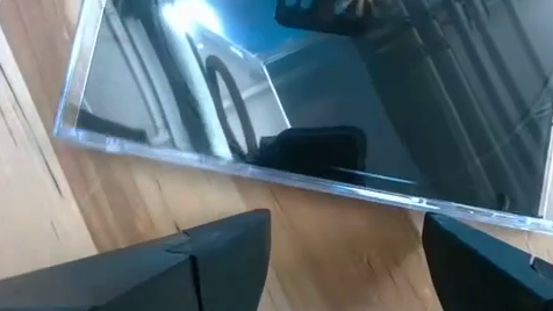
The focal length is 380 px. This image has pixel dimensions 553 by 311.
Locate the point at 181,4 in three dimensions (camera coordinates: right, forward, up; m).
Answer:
(-0.027, 0.112, 0.044)

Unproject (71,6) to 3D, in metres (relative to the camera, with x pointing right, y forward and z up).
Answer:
(-0.057, 0.112, 0.042)

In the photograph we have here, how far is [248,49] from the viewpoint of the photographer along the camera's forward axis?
111 mm

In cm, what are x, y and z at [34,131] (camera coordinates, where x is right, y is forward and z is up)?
(-6.6, 11.0, 0.6)

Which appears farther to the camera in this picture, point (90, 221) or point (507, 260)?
point (90, 221)

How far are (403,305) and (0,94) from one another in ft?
0.414

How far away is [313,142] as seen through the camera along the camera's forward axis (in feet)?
0.355

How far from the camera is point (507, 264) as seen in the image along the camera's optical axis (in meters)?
0.067

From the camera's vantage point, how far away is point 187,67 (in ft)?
0.363

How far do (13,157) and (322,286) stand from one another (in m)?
0.092

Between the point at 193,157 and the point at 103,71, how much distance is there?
0.035 metres

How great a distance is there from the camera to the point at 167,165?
10.9 centimetres

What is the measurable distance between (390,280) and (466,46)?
0.073 metres

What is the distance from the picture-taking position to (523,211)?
0.104 m

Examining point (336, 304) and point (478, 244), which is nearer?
point (478, 244)

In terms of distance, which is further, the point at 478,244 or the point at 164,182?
the point at 164,182

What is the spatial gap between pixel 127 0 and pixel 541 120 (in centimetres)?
12.7

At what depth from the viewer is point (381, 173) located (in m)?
0.107

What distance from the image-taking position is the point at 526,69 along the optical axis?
0.107 metres

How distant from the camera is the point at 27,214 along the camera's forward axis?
108 mm

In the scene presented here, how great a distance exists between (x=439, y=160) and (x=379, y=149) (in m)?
0.018
